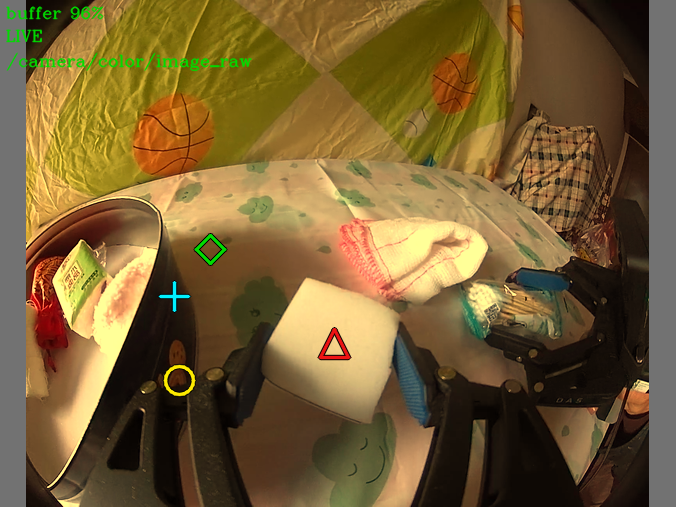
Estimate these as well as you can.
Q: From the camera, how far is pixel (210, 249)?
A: Somewhere near 21.1 cm.
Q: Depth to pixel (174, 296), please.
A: 11.8 cm or so.
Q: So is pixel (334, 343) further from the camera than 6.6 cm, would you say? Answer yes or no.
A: Yes.
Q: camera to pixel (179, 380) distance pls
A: Approximately 10.1 cm.
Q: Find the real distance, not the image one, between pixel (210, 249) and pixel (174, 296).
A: 10.3 cm
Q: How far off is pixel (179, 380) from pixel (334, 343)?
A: 9.0 cm or so.
